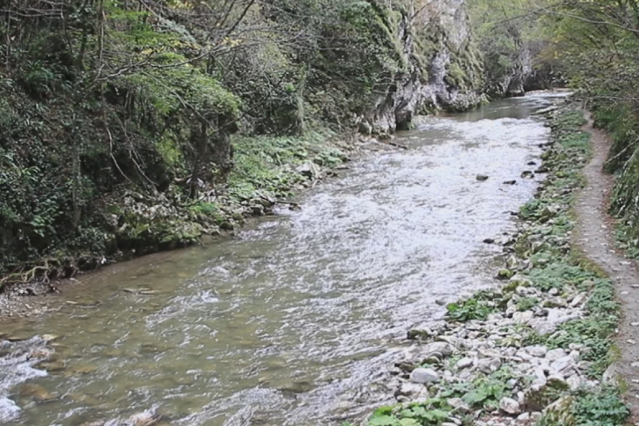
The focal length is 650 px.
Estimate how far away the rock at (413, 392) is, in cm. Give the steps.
Edge pixels: (398, 389), (429, 393)
True size ≈ 37.4 cm
Apparent size = √((429 - 398)² + (393 - 389)²) = 31 px
Distance = focal length × true size / apparent size = 650 × 37.4 / 31 = 784.2 cm
